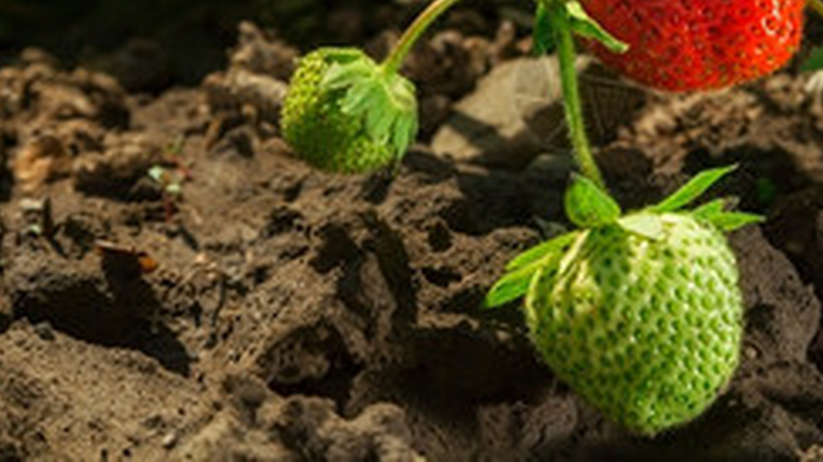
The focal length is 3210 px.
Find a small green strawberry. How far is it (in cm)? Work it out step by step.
Location: (635, 305)
Edges: (585, 180), (683, 423)
Apparent span = sqrt((683 - 585)^2 + (423 - 180)^2) = 262 px
True span ≈ 2.8 cm
Distance = focal length * true span / apparent span = 3210 * 2.8 / 262 = 34.3 cm
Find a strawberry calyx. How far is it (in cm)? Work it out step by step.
Location: (612, 214)
Edges: (484, 301), (730, 170)
Apparent span = sqrt((730 - 484)^2 + (301 - 170)^2) = 279 px
True span ≈ 3.0 cm
Distance = focal length * true span / apparent span = 3210 * 3.0 / 279 = 34.5 cm
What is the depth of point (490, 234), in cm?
38.3
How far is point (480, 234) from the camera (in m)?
0.387
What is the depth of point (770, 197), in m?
0.401
